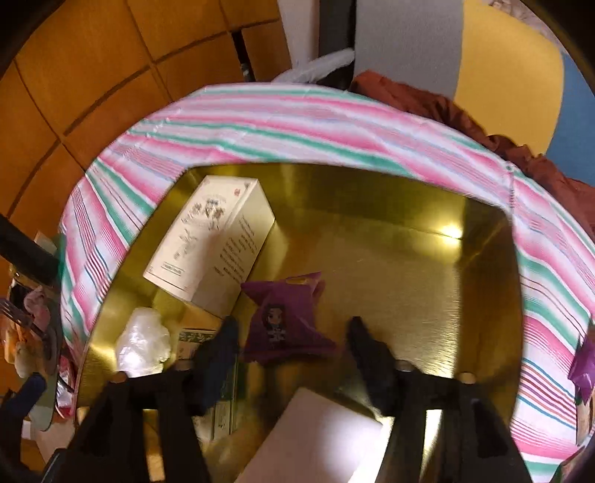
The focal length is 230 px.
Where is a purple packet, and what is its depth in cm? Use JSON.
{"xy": [282, 324], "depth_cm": 12.6}
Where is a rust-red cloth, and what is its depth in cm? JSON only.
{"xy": [437, 106], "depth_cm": 28.5}
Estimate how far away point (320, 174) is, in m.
0.161
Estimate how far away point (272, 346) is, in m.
0.124
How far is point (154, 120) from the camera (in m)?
0.456
